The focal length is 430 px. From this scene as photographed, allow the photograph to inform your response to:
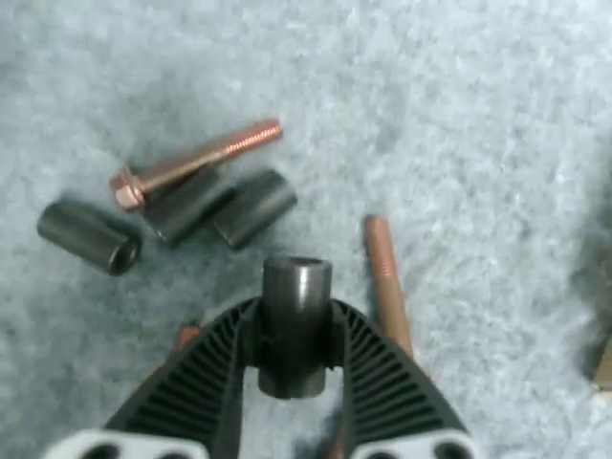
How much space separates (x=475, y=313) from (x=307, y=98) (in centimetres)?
12.0

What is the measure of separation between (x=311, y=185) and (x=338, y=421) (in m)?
0.10

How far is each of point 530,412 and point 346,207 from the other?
106mm

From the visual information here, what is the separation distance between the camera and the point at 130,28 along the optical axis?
0.21m

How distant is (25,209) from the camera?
176mm

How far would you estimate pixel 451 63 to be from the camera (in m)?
0.21

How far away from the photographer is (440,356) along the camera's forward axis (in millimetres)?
168

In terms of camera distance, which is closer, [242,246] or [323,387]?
[323,387]

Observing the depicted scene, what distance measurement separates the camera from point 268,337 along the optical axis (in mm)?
118

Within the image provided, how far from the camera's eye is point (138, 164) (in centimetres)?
18.5

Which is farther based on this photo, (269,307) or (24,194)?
(24,194)

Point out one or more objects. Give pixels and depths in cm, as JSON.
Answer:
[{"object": "copper bolt", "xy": [195, 163], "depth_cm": 17.8}, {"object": "dark sleeve", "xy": [296, 288], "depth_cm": 11.6}]

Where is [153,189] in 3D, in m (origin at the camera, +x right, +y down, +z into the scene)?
(-0.066, -0.016, 0.174)

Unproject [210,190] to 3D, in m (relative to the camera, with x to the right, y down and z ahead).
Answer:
(-0.042, -0.016, 0.171)

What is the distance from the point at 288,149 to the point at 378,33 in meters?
0.08

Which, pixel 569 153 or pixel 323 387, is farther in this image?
pixel 569 153

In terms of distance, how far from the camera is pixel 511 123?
204 millimetres

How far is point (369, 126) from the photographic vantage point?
199mm
